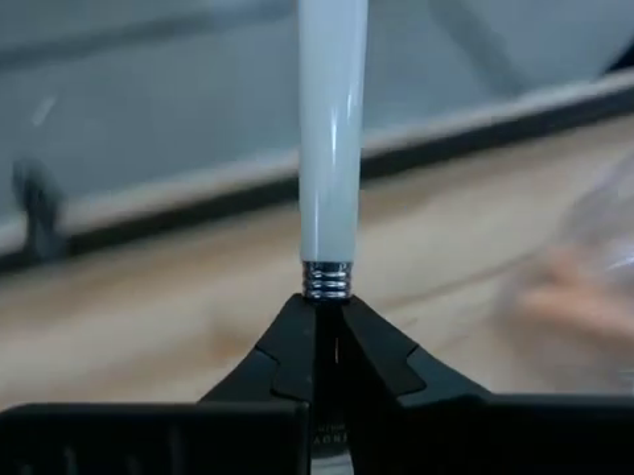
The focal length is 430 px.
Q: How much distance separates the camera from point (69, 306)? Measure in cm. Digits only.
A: 25.7
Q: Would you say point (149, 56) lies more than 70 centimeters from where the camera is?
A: yes
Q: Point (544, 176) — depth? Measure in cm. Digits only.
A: 34.1
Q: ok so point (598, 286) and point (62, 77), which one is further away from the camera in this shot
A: point (62, 77)
